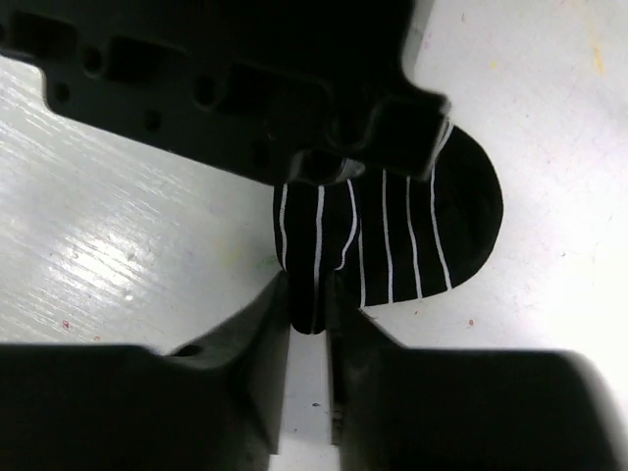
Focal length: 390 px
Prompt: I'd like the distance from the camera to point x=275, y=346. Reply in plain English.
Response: In camera coordinates, point x=275, y=346 has a depth of 9.6 centimetres.

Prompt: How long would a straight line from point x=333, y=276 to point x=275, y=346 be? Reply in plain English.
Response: Measured point to point, point x=333, y=276 and point x=275, y=346 are 4.7 centimetres apart.

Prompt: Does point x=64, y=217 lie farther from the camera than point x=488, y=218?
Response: No

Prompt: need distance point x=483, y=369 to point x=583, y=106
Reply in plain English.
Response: Point x=483, y=369 and point x=583, y=106 are 19.4 centimetres apart.

